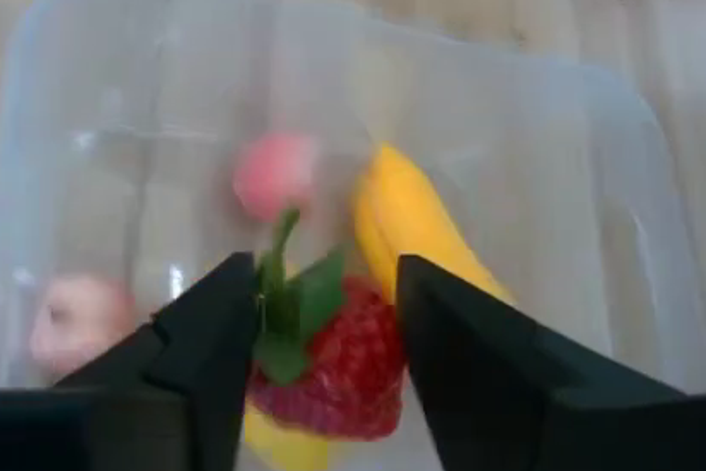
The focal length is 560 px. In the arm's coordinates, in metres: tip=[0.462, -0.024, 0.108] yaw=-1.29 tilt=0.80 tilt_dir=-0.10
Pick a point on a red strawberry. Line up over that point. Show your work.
Red strawberry: pixel (345, 369)
Where the gripper would land: (323, 279)
Error right in the image ≈ 0.004 m
Error up in the image ≈ -0.017 m
Image right, in the arm's axes = (cos(yaw), sin(yaw)) = (cos(-1.29), sin(-1.29)) = (0.277, -0.961)
Image up, in the arm's axes = (-sin(yaw), cos(yaw)) = (0.961, 0.277)
Move = error right × image right + error up × image up = 0.004 × (0.277, -0.961) + (-0.017) × (0.961, 0.277) = (-0.015, -0.009) m
Goal = tip + move = (0.462, -0.024) + (-0.015, -0.009) = (0.447, -0.033) m
Length of the move = √((-0.015)² + (-0.009)²) = 0.017 m
Lined up to begin with (within 0.02 m)? 0.017 < 0.02, so yes
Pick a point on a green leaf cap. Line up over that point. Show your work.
Green leaf cap: pixel (299, 302)
Where the gripper would land: (323, 279)
Error right in the image ≈ -0.006 m
Error up in the image ≈ -0.005 m
Image right, in the arm's axes = (cos(yaw), sin(yaw)) = (cos(-1.29), sin(-1.29)) = (0.277, -0.961)
Image up, in the arm's axes = (-sin(yaw), cos(yaw)) = (0.961, 0.277)
Move = error right × image right + error up × image up = -0.006 × (0.277, -0.961) + (-0.005) × (0.961, 0.277) = (-0.006, 0.004) m
Goal = tip + move = (0.462, -0.024) + (-0.006, 0.004) = (0.456, -0.020) m
Length of the move = √((-0.006)² + 0.004²) = 0.007 m
Lined up to begin with (within 0.02 m)? 0.007 < 0.02, so yes
